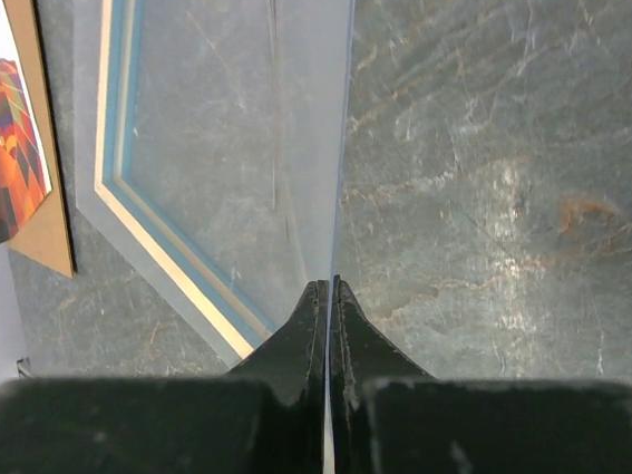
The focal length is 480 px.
[INFO] camera depth of the surface at (423, 146): 20.2 centimetres
[INFO] viewer distance to the surface at (48, 244): 59.0 centimetres
[INFO] the surface at (543, 354) camera distance: 18.0 centimetres
[INFO] the surface at (600, 345)/the surface at (556, 432) closer to camera: the surface at (556, 432)
[INFO] nearer to lens (the surface at (16, 119) / the surface at (175, 225)): the surface at (175, 225)
